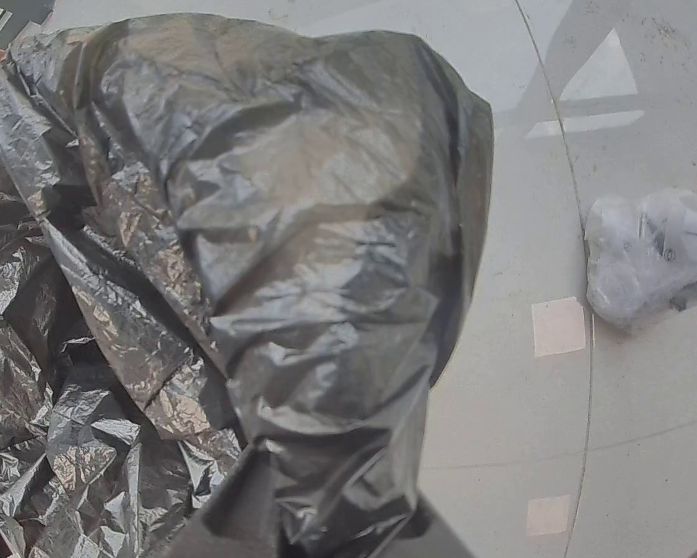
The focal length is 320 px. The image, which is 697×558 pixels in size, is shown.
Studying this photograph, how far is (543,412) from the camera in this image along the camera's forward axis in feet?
0.845

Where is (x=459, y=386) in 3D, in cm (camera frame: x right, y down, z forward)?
(9.9, 9.6, 27.5)

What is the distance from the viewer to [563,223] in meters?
0.238

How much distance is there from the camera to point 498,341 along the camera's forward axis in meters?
0.263

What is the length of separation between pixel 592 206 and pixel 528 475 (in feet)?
0.823

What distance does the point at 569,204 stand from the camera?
234 mm

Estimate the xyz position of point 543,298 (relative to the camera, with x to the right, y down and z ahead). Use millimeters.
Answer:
(164, 18, 249)

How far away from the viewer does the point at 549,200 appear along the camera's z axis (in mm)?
239

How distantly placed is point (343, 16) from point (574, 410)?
0.432 m

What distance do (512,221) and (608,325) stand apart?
12.7cm

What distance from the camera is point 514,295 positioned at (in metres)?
0.255

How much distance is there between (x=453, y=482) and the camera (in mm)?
285

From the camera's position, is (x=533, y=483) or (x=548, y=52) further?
(x=533, y=483)

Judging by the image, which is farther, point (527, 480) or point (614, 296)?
point (527, 480)

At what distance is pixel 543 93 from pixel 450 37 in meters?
0.097

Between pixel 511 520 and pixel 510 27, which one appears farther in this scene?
pixel 511 520

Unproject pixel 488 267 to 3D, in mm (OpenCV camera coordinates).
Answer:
(119, -8, 264)

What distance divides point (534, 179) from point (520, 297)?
0.098 m

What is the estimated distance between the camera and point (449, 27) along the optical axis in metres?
0.237

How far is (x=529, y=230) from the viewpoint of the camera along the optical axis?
24.6 cm
